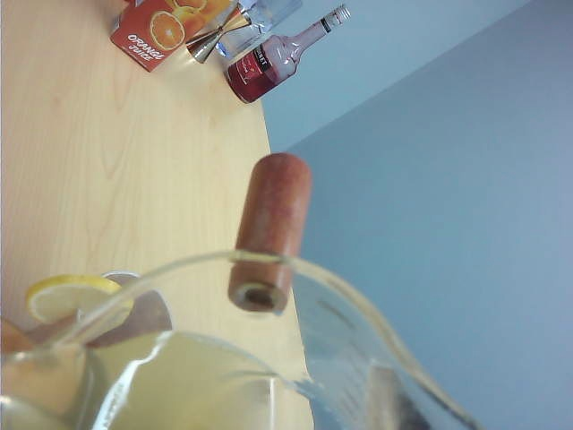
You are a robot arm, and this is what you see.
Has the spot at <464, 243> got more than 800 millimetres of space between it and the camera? yes
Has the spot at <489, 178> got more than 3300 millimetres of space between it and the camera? no
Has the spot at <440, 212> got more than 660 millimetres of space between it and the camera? yes
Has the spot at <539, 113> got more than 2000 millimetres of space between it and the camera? no
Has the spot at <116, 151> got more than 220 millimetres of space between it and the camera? yes
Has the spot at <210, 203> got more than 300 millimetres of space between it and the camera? yes
